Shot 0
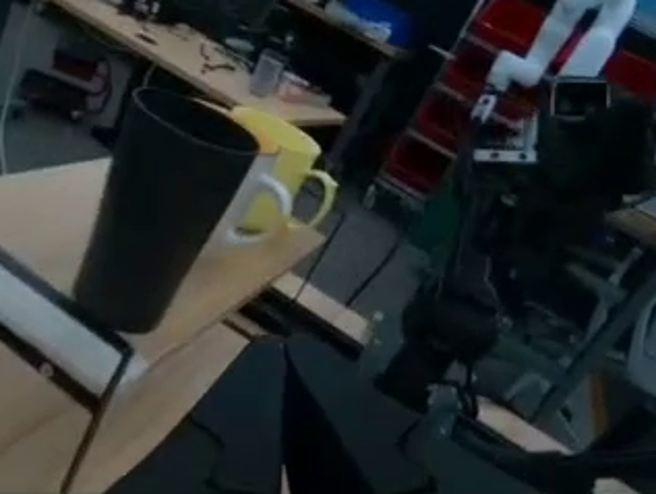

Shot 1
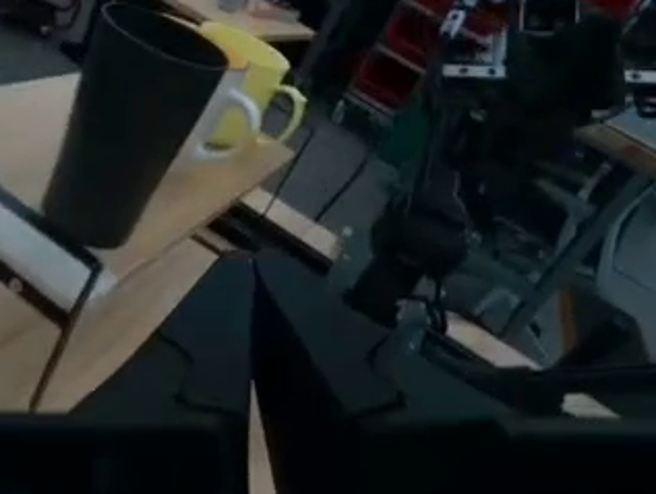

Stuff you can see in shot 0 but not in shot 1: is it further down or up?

up

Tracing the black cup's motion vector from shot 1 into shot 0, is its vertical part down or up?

down

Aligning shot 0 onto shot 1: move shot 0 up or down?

up

